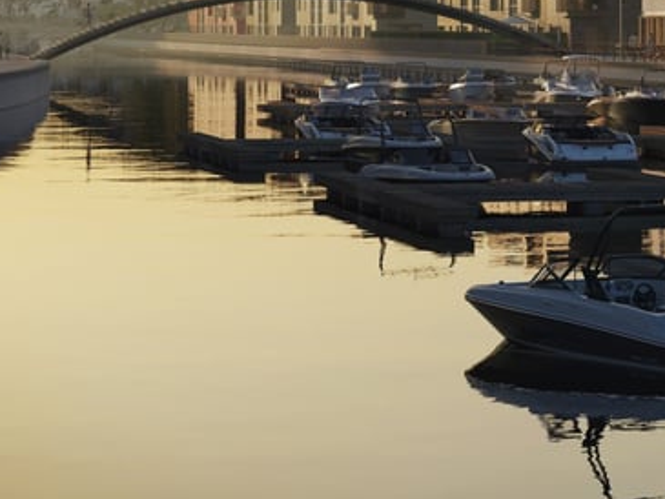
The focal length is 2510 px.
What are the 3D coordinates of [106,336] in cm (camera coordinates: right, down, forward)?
(-344, 132, 3839)

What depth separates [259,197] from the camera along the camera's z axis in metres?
70.4

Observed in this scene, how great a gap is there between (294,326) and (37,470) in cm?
1301

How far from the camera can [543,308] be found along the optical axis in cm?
3431

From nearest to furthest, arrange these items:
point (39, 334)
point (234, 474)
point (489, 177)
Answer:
point (234, 474) → point (39, 334) → point (489, 177)

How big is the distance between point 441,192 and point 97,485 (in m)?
37.9

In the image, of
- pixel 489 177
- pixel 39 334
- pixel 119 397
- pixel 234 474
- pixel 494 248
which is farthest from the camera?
pixel 489 177

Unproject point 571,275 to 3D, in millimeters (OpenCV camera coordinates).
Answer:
(4413, 488, 46411)

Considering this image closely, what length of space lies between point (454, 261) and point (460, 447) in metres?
22.0

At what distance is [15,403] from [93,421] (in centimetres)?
187

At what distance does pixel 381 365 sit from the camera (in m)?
35.6

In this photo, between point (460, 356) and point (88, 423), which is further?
point (460, 356)

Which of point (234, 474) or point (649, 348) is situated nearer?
point (234, 474)

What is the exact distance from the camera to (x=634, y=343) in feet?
108

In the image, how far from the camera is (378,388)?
110ft

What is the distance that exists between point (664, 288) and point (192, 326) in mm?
8478

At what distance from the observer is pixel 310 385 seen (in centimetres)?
3372

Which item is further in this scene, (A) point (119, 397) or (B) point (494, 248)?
(B) point (494, 248)

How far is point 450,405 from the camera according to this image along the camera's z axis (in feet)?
105

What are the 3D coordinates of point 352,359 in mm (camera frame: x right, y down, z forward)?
(289, 1589, 36238)

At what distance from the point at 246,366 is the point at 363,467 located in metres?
7.77

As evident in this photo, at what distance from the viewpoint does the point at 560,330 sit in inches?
1343

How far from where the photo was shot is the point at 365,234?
5775 centimetres
